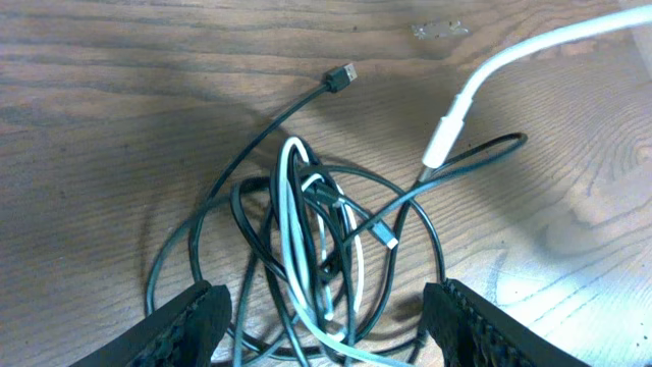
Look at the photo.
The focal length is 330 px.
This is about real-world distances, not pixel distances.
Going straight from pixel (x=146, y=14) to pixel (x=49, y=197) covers 123 mm.
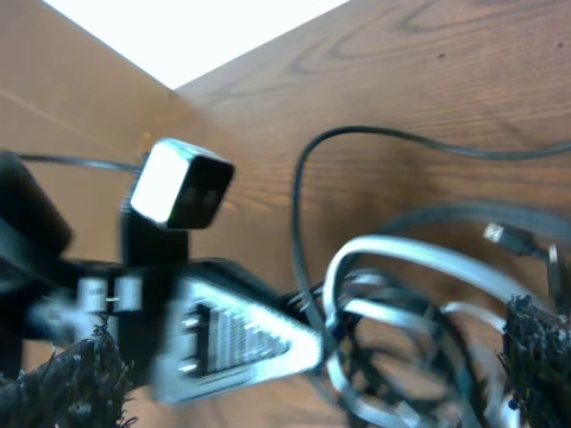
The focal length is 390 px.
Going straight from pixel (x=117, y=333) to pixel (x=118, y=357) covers 83 mm.
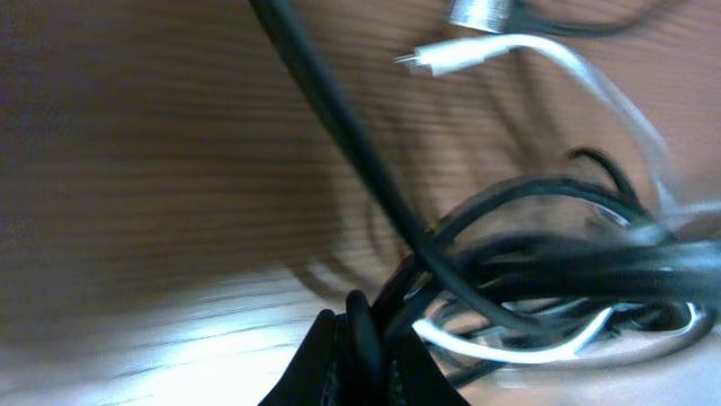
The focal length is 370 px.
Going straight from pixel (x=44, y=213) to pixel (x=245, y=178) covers 47 mm.
